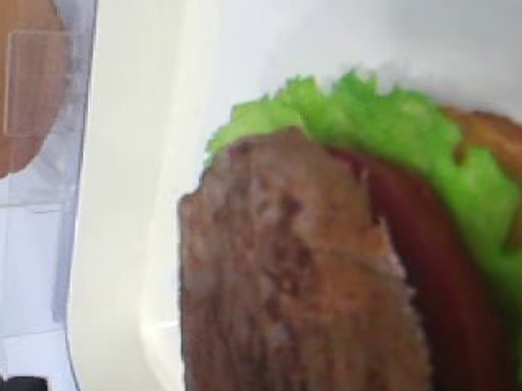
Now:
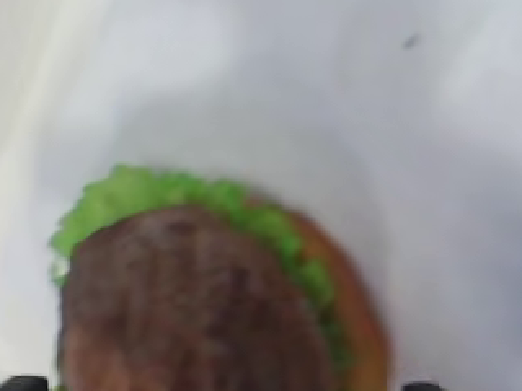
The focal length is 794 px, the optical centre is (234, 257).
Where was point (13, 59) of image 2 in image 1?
[149, 32]
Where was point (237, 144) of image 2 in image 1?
[383, 41]
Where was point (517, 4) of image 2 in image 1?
out of view
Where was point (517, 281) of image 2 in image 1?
out of view
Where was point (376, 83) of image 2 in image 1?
out of view
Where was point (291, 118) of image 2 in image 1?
out of view
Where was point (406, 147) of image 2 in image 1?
out of view
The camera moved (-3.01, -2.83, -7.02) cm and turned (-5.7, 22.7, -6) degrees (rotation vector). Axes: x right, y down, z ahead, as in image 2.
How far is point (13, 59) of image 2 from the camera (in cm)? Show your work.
Match in image 1: (149, 32)
Lens distortion: small
Without the rotation = (149, 32) rotated by (5.7, -22.7, 6) degrees = (-178, -120)
Disparity in x = -178 - 13 = -191 px
Pixels from centre = -178 - 234 = -412 px
Depth = (focal length · move right - pixels from centre · move ahead) / disparity = (794 · (-3.01) - (-412) · (-7.02)) / (-191) = (-2389.94 - 2892.24) / (-191) = -5282.18 / (-191) = 27.7 cm
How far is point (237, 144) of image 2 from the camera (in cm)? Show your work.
Match in image 1: (383, 41)
Lens distortion: small
Without the rotation = (383, 41) rotated by (5.7, -22.7, 6) degrees = (91, -46)
Disparity in y = -46 - 144 = -190 px
Pixels from centre = -46 - 257 = -303 px
Depth = (focal length · move down - pixels from centre · move ahead) / disparity = (794 · (-2.83) - (-303) · (-7.02)) / (-190) = (-2247.02 - 2127.06) / (-190) = -4374.08 / (-190) = 23.0 cm
